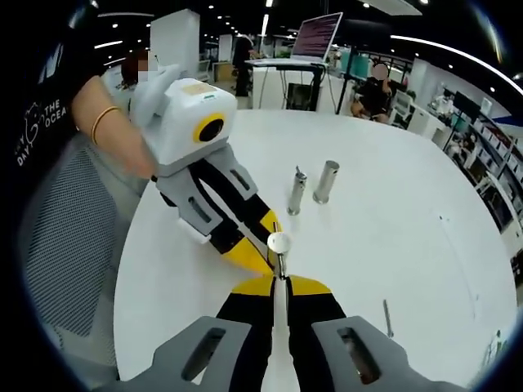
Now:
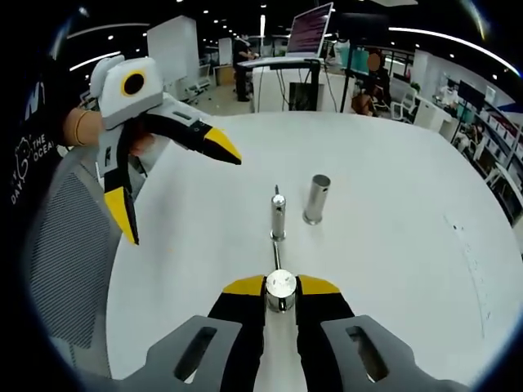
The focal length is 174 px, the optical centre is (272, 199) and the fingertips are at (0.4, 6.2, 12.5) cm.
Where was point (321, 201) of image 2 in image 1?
[330, 182]
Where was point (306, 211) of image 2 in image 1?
[317, 191]
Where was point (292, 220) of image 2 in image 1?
[304, 199]
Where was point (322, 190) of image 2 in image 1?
[333, 172]
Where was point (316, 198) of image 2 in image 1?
[327, 179]
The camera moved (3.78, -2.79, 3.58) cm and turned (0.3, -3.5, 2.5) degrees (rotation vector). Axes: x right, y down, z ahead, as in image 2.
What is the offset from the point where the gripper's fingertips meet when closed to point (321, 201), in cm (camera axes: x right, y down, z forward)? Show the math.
In image 1: (330, 182)
Lens distortion: too large to triangulate
Estimated depth ~ 18.3 cm
Right of the camera ~ 5.4 cm
Down from the camera ~ 0.2 cm
From the fingertips = (right, down, depth) - fingertips = (5.4, 0.2, 18.3) - (0.4, 6.2, 12.5) = (5.0, -6.0, 5.8) cm
Between the fingers? no
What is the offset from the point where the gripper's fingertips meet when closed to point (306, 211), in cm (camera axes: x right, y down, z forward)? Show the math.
In image 1: (317, 191)
Lens distortion: small
With the camera's turn undone = (317, 191) rotated by (-0.3, 3.5, -2.5) degrees = (328, 190)
Shift in x = 328 - 306 = 22 px
Pixels from centre = 328 - 272 = 56 px
Depth = (focal length * move right - pixels from centre * move ahead) / shift = (174 * 3.78 - 56 * 3.58) / 22 = (657.72 - 200.48) / 22 = 457.24 / 22 = 20.8 cm
Right of the camera ~ 4.2 cm
Down from the camera ~ 1.5 cm
From the fingertips = (right, down, depth) - fingertips = (4.2, 1.5, 20.8) - (0.4, 6.2, 12.5) = (3.8, -4.7, 8.3) cm
Between the fingers? no
